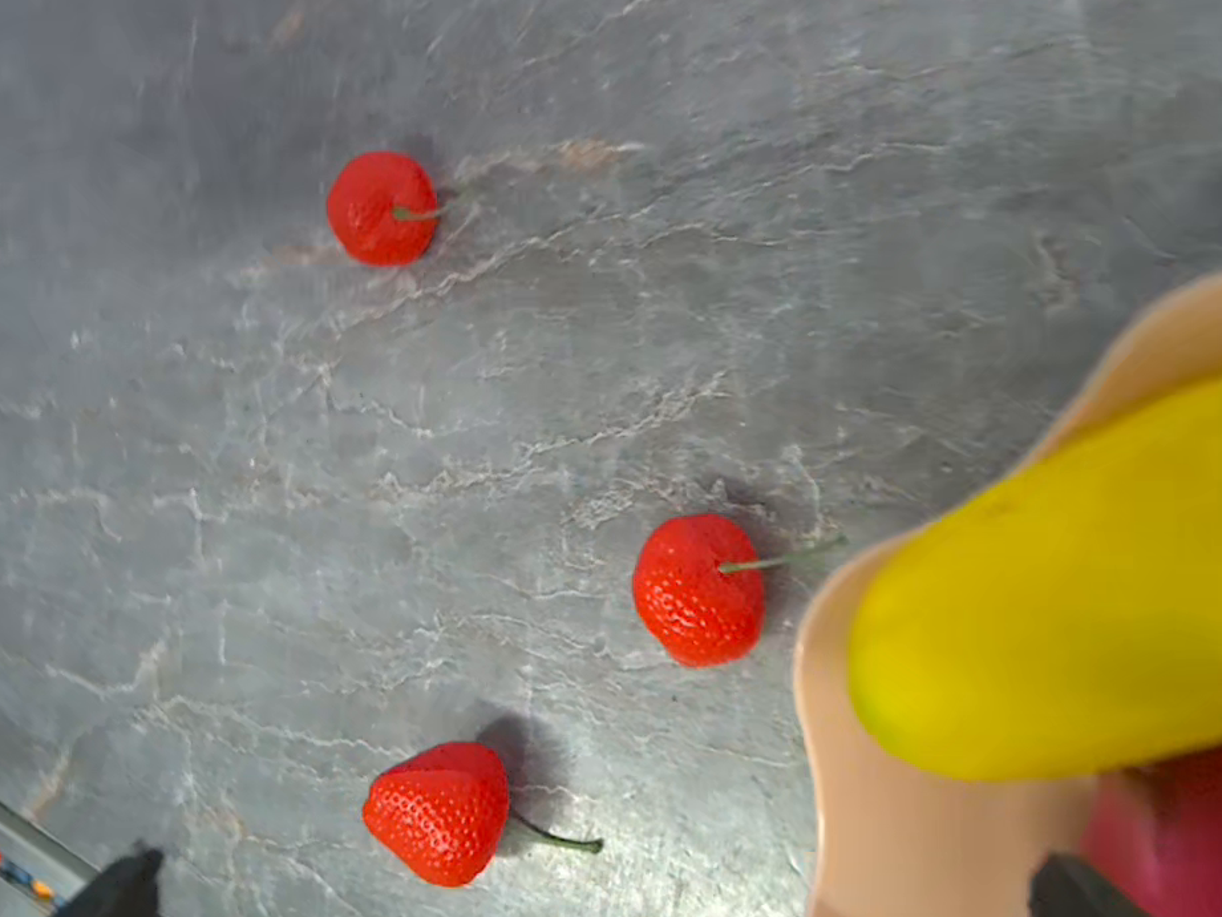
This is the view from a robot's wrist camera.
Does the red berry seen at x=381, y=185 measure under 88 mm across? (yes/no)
yes
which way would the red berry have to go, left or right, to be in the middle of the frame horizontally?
right
